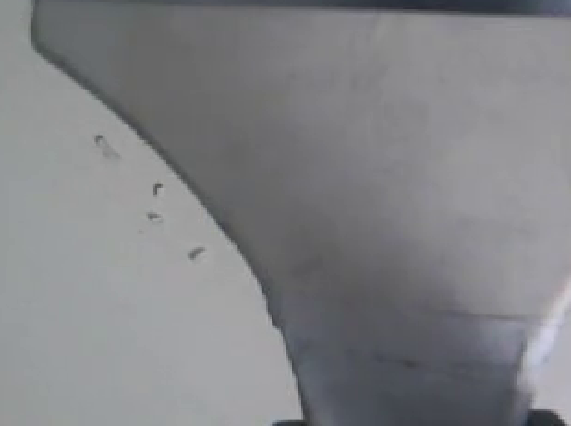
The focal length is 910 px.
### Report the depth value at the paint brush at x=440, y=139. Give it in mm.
About 100 millimetres from the camera.

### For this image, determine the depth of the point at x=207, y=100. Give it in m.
About 0.104 metres from the camera.

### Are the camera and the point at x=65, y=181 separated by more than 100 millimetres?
yes

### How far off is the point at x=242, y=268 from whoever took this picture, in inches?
Roughly 10.5 inches.

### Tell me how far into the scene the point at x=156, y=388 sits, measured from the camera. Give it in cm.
The point at x=156, y=388 sits about 27.9 centimetres away.

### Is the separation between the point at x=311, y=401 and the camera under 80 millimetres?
no

